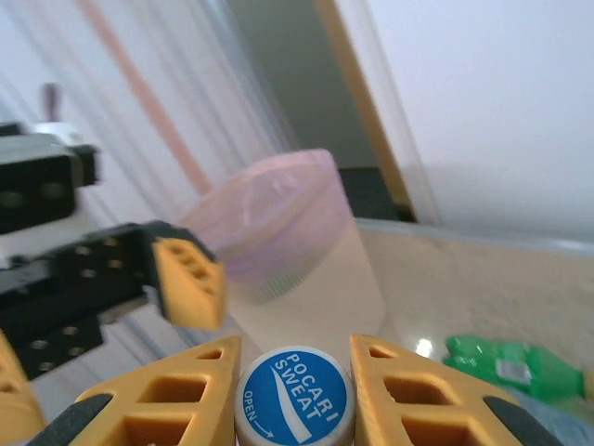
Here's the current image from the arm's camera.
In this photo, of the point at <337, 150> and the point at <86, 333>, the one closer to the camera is the point at <86, 333>.
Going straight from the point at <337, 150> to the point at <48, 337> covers 301.8 centimetres.
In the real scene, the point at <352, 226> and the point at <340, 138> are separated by 251.3 centimetres, point to point.
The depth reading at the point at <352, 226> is 56.2 centimetres.
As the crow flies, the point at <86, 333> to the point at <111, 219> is 56.2 centimetres.
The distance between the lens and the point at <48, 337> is 20.4 centimetres.
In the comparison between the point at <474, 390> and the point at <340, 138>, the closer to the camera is the point at <474, 390>.
